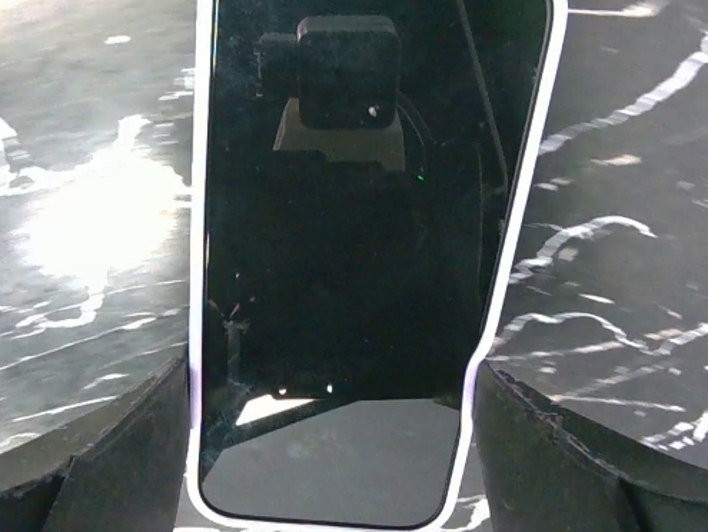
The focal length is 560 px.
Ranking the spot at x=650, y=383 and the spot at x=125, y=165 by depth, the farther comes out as the spot at x=650, y=383.
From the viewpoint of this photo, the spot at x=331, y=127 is 13 cm away.
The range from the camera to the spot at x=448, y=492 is 16 cm.
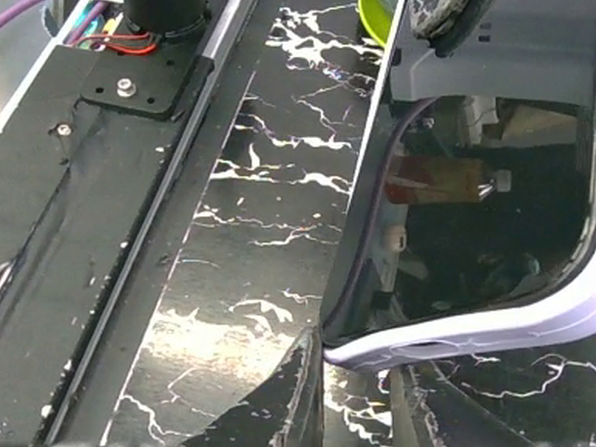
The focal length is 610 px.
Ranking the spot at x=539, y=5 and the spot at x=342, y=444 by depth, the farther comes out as the spot at x=342, y=444.
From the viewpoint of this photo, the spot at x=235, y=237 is 42 cm away.
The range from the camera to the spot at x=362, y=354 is 12 cm.
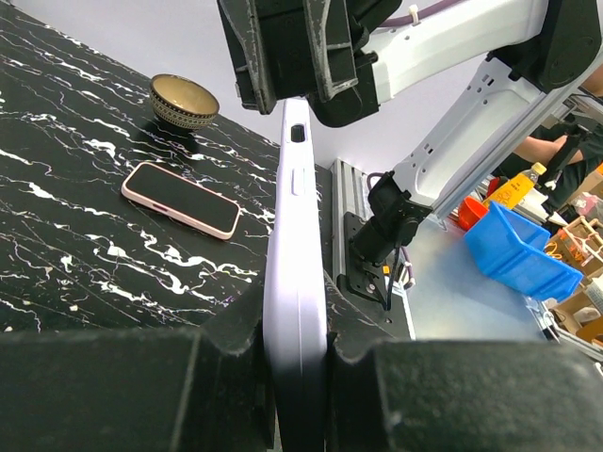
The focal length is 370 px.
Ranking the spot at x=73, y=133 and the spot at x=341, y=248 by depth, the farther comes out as the spot at x=341, y=248.
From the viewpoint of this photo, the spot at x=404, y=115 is 81 cm away.
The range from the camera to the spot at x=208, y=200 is 51 cm.
